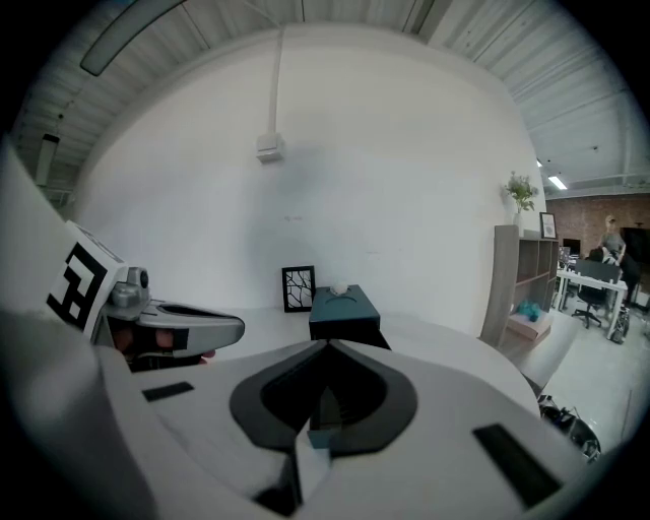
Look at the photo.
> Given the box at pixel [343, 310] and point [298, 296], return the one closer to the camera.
the box at pixel [343, 310]
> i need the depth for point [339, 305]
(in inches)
around 14.7 in
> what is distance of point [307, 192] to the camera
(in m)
around 0.492 m
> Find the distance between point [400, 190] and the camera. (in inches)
around 19.4 in
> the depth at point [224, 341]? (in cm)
around 12.1 cm
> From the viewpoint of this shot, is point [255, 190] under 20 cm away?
no
